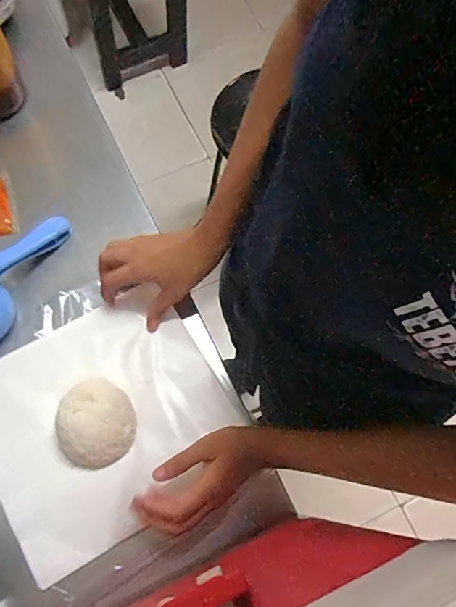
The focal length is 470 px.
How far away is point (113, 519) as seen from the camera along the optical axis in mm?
481

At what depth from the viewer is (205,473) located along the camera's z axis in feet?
1.378

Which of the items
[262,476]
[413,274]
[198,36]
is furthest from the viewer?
[198,36]

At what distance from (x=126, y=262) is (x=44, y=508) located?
0.286 metres

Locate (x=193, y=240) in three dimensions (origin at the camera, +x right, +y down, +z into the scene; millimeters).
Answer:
(-36, -59, 487)

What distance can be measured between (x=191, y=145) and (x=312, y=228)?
1447 mm

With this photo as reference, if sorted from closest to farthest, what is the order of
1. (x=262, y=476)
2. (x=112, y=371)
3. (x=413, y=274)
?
1. (x=413, y=274)
2. (x=262, y=476)
3. (x=112, y=371)

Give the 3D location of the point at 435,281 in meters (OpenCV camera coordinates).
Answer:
(0.181, -0.015, 0.433)

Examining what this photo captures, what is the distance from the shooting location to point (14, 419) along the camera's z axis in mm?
516

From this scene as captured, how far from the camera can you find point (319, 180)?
1.446 feet

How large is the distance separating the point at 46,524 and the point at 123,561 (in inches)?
3.73

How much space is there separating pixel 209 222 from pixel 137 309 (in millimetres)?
145

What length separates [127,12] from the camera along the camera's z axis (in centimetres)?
143.5

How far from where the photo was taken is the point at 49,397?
0.528 meters

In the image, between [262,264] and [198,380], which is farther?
[198,380]

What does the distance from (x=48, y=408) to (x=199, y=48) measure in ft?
5.032

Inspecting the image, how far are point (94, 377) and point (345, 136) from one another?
35.9cm

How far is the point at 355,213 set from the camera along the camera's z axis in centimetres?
44.4

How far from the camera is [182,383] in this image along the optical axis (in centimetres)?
54.0

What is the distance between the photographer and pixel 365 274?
17.91 inches

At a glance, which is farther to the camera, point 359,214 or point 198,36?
point 198,36

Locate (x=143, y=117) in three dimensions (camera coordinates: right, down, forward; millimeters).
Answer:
(-297, -617, 1671)
